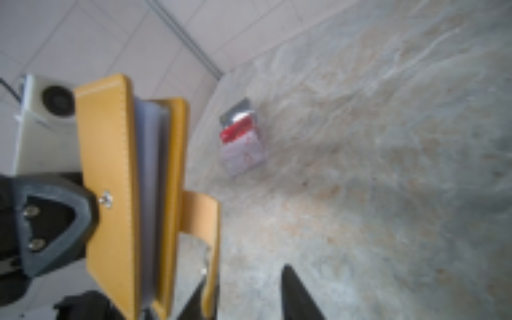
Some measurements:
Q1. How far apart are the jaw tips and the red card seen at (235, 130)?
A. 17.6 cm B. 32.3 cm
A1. B

